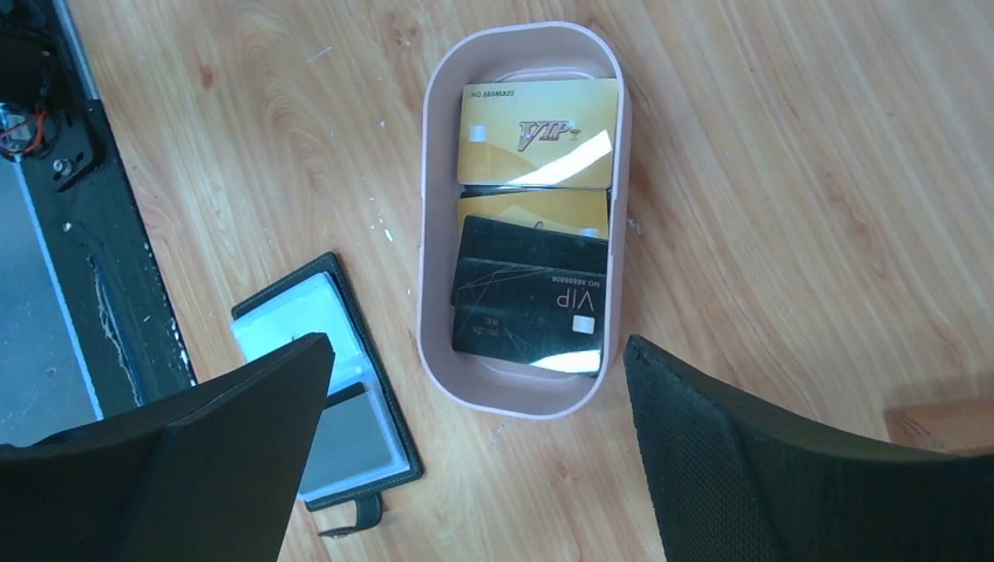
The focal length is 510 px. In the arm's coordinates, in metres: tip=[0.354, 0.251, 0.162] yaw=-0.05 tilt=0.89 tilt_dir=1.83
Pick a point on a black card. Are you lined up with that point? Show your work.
Black card: pixel (529, 307)
Going straight down, the gripper lands at: (564, 309)
Error right in the image ≈ -0.019 m
Error up in the image ≈ 0.001 m
Image right, in the arm's axes = (cos(yaw), sin(yaw)) = (cos(-0.05), sin(-0.05)) = (0.999, -0.050)
Image up, in the arm's axes = (-sin(yaw), cos(yaw)) = (0.050, 0.999)
Move = error right · image right + error up · image up = -0.019 · (0.999, -0.050) + 0.001 · (0.050, 0.999) = (-0.019, 0.002) m
New position = tip + move = (0.354, 0.251) + (-0.019, 0.002) = (0.335, 0.253) m
Length of the move = √((-0.019)² + 0.002²) = 0.019 m
Lined up (within 0.02 m)? 0.019 < 0.02, so yes
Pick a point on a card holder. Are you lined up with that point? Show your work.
Card holder: pixel (360, 404)
Going straight down, the gripper lands at: (564, 309)
Error right in the image ≈ -0.134 m
Error up in the image ≈ -0.067 m
Image right, in the arm's axes = (cos(yaw), sin(yaw)) = (cos(-0.05), sin(-0.05)) = (0.999, -0.050)
Image up, in the arm's axes = (-sin(yaw), cos(yaw)) = (0.050, 0.999)
Move = error right · image right + error up · image up = -0.134 · (0.999, -0.050) + (-0.067) · (0.050, 0.999) = (-0.137, -0.060) m
New position = tip + move = (0.354, 0.251) + (-0.137, -0.060) = (0.217, 0.191) m
Length of the move = √((-0.137)² + (-0.060)²) = 0.150 m
Lined up (within 0.02 m)? 0.150 ≥ 0.02, so no
